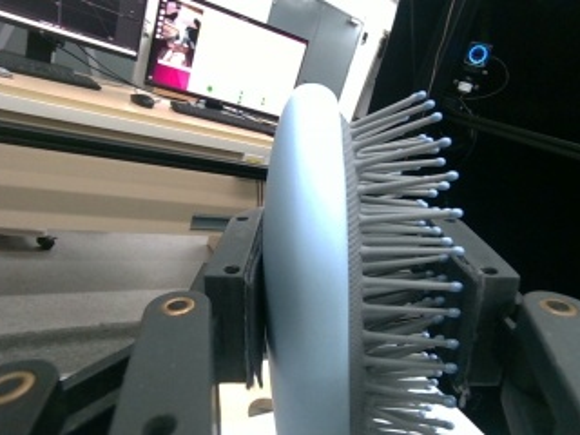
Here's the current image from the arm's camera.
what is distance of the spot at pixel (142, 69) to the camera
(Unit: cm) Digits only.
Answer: 151.7
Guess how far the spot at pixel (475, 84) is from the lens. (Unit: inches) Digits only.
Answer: 52.0
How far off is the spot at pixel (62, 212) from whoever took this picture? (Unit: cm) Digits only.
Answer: 124.7
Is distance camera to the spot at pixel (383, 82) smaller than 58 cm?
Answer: No.
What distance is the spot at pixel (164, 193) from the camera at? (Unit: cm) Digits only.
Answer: 137.3
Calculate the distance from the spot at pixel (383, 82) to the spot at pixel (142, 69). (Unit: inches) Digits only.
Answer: 35.9
